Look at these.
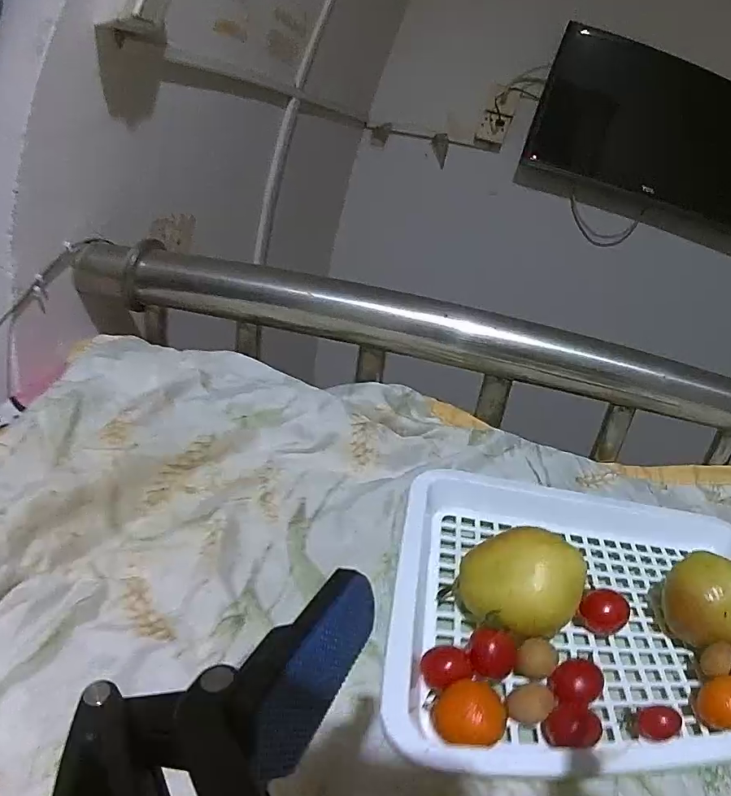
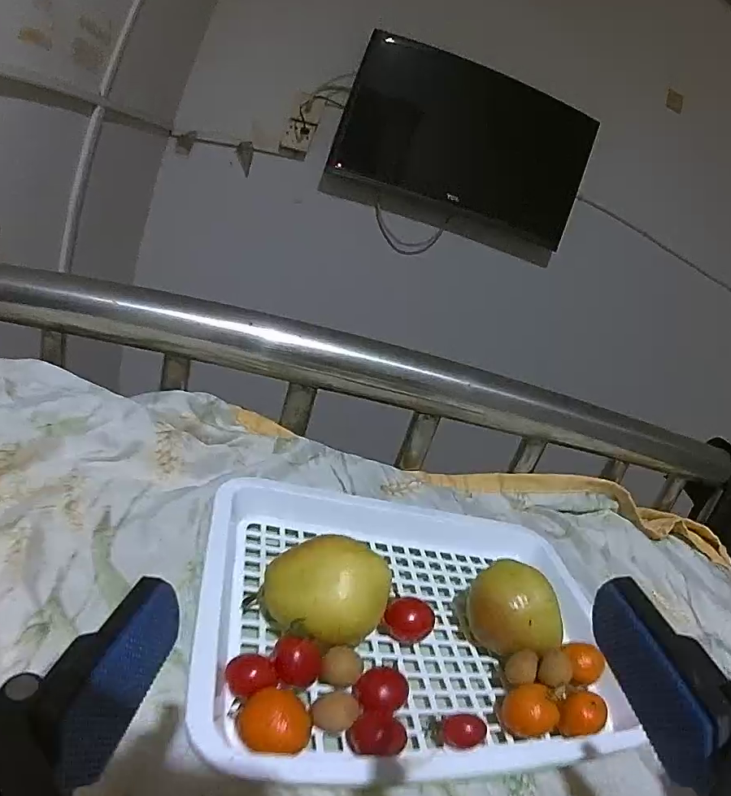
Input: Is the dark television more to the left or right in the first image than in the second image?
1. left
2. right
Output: 2
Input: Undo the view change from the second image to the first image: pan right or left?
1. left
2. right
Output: 2
